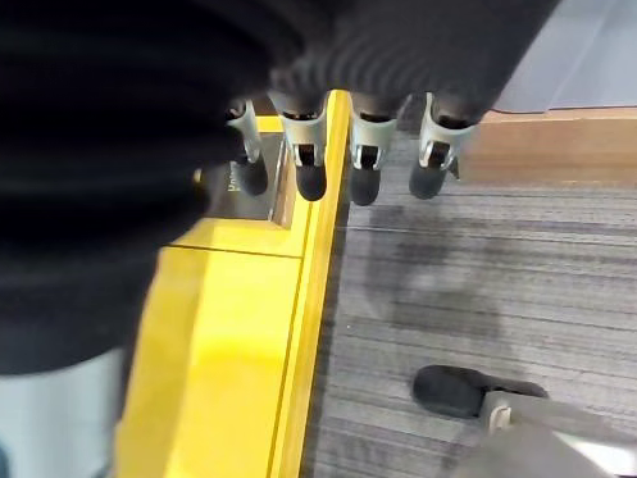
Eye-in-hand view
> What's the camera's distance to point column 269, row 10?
About 0.061 m.
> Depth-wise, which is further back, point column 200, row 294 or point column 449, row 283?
Point column 449, row 283, I'd say.
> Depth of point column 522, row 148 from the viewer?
Looks like 0.505 m.
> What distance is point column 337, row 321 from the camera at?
Around 0.639 m.
